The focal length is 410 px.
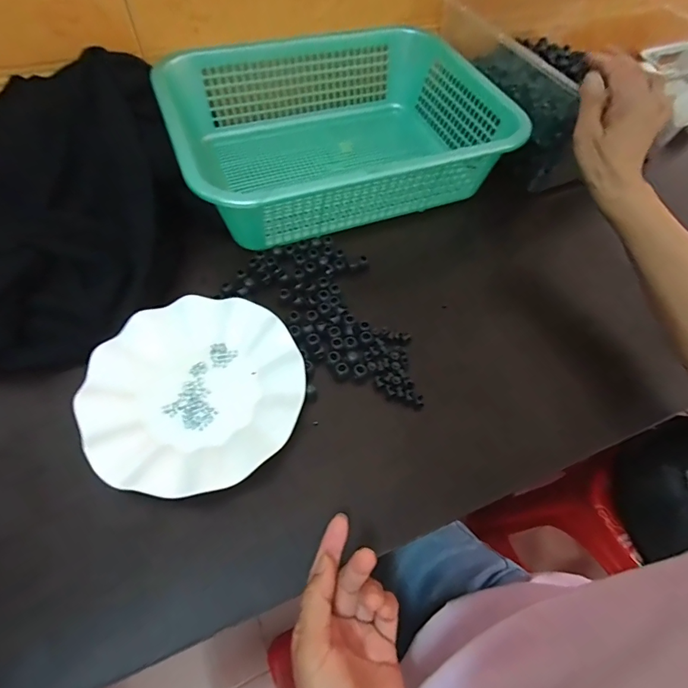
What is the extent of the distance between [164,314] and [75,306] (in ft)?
0.240

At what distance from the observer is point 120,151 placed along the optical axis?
0.412 metres

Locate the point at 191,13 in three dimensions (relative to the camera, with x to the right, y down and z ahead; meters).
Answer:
(-0.181, -0.391, 0.486)

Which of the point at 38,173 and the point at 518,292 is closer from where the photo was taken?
the point at 38,173

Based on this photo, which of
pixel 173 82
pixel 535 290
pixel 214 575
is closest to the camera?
pixel 214 575

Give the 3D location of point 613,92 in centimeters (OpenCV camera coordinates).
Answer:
(26.1, -24.4, 39.8)

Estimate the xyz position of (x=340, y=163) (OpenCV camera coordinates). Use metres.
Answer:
(-0.004, -0.248, 0.562)

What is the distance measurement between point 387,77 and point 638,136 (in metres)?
0.357

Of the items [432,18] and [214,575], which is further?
[432,18]

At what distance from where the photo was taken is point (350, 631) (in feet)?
0.953

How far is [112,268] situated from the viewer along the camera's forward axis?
38.9cm

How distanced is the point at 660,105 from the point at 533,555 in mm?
1003

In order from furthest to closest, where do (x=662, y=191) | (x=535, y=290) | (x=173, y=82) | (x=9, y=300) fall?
(x=662, y=191) → (x=535, y=290) → (x=173, y=82) → (x=9, y=300)

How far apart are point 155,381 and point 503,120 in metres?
0.485

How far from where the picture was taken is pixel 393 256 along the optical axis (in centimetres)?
50.3

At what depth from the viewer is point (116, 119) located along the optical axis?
0.417 meters

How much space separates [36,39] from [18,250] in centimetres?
27.9

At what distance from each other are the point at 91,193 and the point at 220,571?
1.185 ft

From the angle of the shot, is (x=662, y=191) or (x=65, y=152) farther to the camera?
(x=662, y=191)

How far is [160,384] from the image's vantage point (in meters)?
0.372

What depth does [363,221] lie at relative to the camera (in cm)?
49.1

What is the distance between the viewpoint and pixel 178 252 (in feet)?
1.403

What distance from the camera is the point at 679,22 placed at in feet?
2.011
